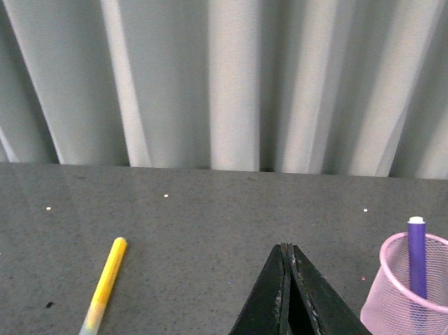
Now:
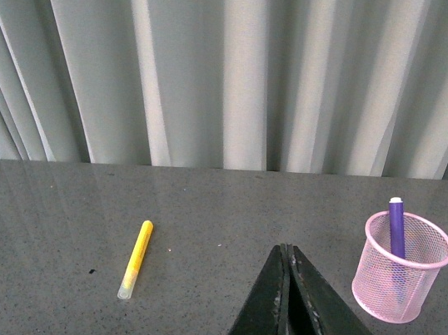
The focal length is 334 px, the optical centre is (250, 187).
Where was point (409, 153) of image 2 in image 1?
[418, 150]
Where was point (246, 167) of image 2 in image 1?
[237, 167]
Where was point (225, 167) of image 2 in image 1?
[212, 167]
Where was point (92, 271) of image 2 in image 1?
[49, 304]
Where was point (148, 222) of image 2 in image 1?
[121, 239]
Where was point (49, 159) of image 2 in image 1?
[11, 159]
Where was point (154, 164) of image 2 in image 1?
[132, 164]
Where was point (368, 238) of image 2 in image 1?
[383, 268]
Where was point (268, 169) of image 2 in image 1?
[261, 169]
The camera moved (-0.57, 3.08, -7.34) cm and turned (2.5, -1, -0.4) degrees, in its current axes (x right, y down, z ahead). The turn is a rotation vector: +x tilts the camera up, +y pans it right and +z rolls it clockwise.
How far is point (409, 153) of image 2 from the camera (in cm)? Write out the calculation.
In image 1: (418, 150)
Lens distortion: small
Corrected for the turn = (418, 150) rotated by (-2.5, 1, 0.4) degrees = (425, 166)
Disparity in x = 425 - 409 = 16 px
Pixels from centre = 425 - 250 = 175 px
Depth = (focal length * move right - pixels from centre * move ahead) / disparity = (334 * (-0.57) - 175 * (-7.34)) / 16 = (-190.38 - (-1284.5)) / 16 = 1094.12 / 16 = 68.4 cm
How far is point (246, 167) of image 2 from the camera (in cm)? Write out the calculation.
In image 1: (237, 167)
Lens distortion: small
Corrected for the turn = (237, 167) rotated by (-2.5, 1, 0.4) degrees = (243, 182)
Disparity in y = 182 - 167 = 15 px
Pixels from centre = 182 - 187 = -5 px
Depth = (focal length * move down - pixels from centre * move ahead) / disparity = (334 * 3.08 - (-5) * (-7.34)) / 15 = (1028.72 - 36.7) / 15 = 992.02 / 15 = 66.1 cm
